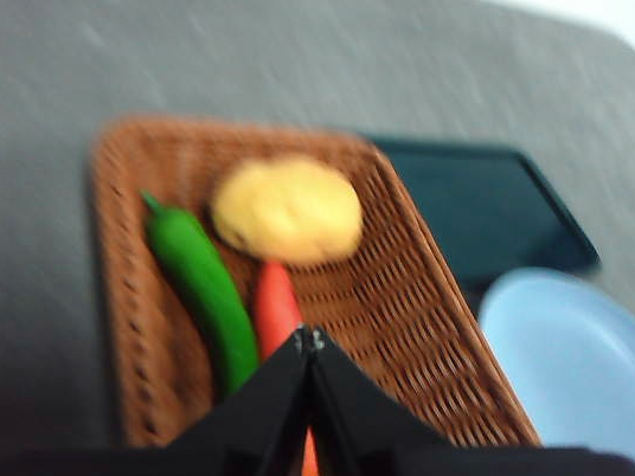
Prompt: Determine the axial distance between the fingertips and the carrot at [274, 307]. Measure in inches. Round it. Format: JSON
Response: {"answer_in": 6}

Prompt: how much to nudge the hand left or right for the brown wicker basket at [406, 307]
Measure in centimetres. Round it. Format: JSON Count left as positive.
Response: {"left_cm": -6}

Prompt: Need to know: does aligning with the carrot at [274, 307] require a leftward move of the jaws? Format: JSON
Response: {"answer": true}

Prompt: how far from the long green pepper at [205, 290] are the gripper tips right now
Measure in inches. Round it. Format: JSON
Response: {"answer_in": 6}

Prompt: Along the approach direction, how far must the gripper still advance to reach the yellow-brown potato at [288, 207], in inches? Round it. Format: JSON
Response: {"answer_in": 7}

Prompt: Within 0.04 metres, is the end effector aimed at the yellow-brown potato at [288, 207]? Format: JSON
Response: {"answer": true}

